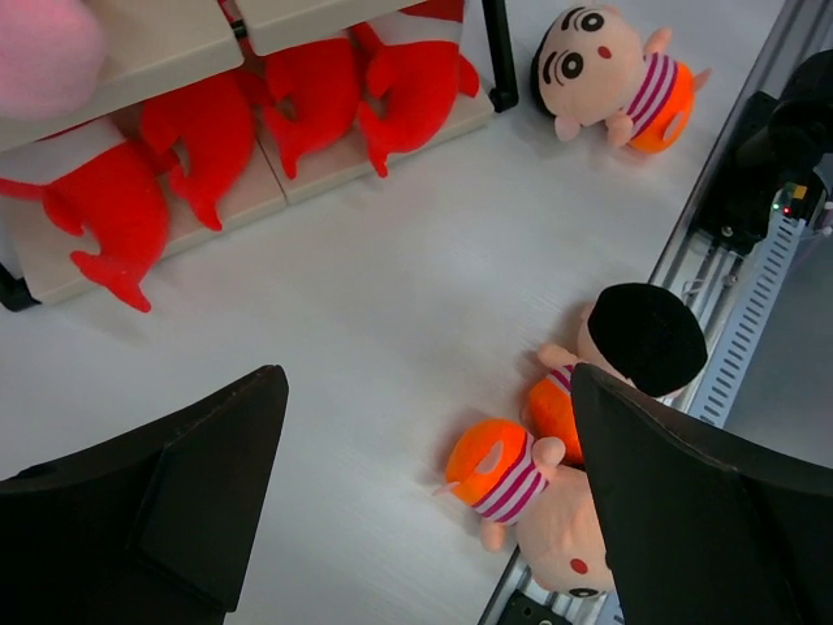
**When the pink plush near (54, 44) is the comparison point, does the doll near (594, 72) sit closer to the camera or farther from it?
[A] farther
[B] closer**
A

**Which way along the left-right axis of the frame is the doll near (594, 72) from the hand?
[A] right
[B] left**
A

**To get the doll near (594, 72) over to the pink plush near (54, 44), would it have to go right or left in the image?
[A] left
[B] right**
A

